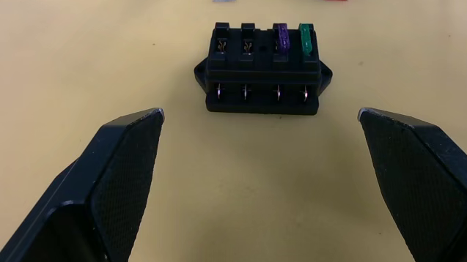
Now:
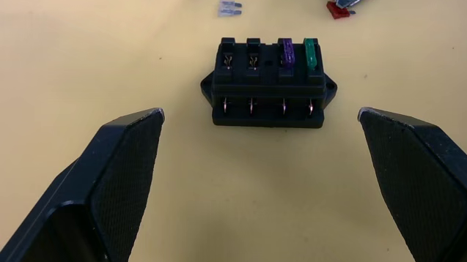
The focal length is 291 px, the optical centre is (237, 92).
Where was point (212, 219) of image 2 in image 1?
[205, 205]
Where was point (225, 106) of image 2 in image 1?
[219, 92]
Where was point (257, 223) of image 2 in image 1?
[251, 208]
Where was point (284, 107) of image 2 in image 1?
[278, 94]
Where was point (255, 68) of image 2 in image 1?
[249, 53]
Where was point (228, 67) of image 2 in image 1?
[222, 53]
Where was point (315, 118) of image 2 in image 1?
[310, 105]
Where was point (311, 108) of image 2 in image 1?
[305, 95]
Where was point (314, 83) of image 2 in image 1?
[309, 68]
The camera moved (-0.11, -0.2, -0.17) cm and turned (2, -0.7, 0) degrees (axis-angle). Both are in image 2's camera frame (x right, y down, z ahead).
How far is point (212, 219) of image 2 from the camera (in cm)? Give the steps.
Same point in image 1: (205, 205)
Lens distortion: small
With the camera's turn undone = (205, 205) rotated by (-2, 0.7, 0) degrees = (208, 217)
Disparity in x = 208 - 212 = -4 px, too small to triangulate
Estimated depth ~ 13.2 cm
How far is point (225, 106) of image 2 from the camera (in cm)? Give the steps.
Same point in image 1: (219, 92)
Lens distortion: small
With the camera's turn undone = (219, 92) rotated by (-2, 0.7, 0) degrees = (223, 102)
Disparity in y = 102 - 106 = -4 px, too small to triangulate
Estimated depth ~ 16.4 cm
